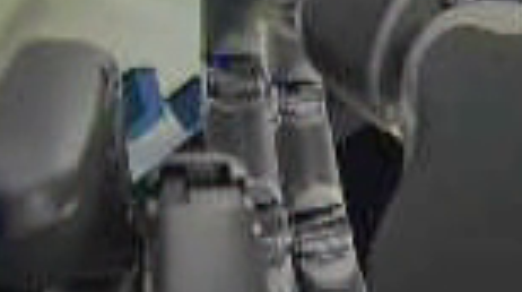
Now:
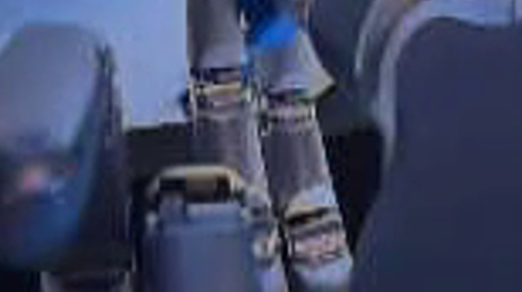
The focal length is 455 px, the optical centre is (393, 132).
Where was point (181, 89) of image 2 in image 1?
out of view
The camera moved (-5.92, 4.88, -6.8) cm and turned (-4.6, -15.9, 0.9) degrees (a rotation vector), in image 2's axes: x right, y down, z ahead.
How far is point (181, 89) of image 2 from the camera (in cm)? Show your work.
Same point in image 1: out of view, so can't triangulate
Depth ≈ 26.0 cm
